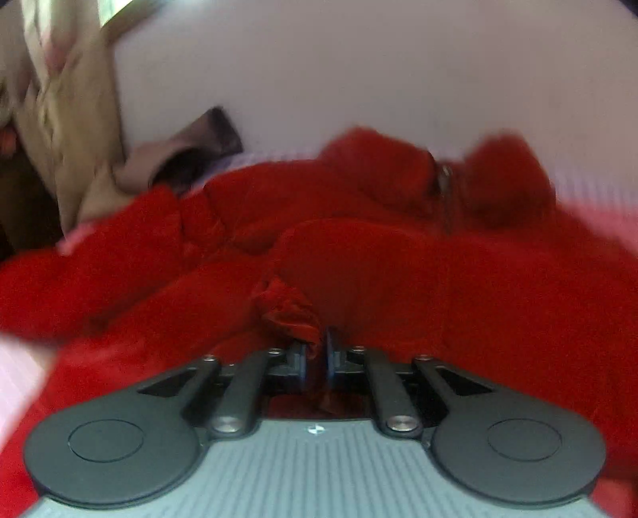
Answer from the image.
I want to know how far point (377, 102) is from the camera.
A) 223 mm
B) 357 mm
B
Please tell me whether point (247, 111) or point (287, 375) is farther from the camera.
A) point (287, 375)
B) point (247, 111)
B
What's the camera's distance to point (162, 65)?
A) 827 mm
B) 1597 mm
C) 3084 mm
D) 428 mm
D
Depth estimate for point (539, 146), please.
A) 584 mm
B) 1183 mm
C) 288 mm
D) 2398 mm
C
Give the 3D distance separating point (211, 98) and point (327, 99).
A) 103 mm
B) 218 mm
B
Which object has the greater depth, point (327, 99) or point (211, 98)?
A) point (327, 99)
B) point (211, 98)
B
How distant is point (539, 146) from point (377, 102)?
A) 140 mm
B) 231 mm
C) 382 mm
D) 631 mm
B
